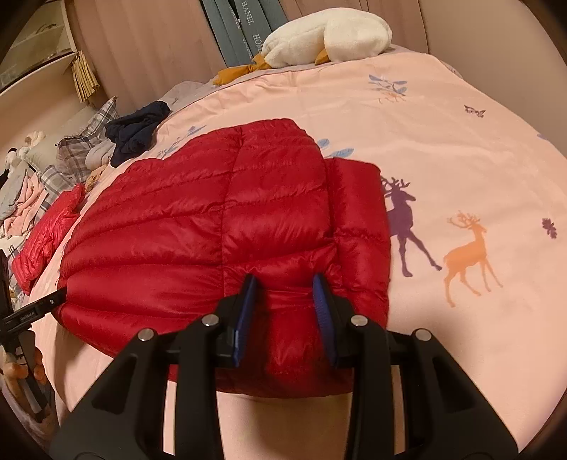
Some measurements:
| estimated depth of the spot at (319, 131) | 318mm |
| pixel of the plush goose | (326, 39) |
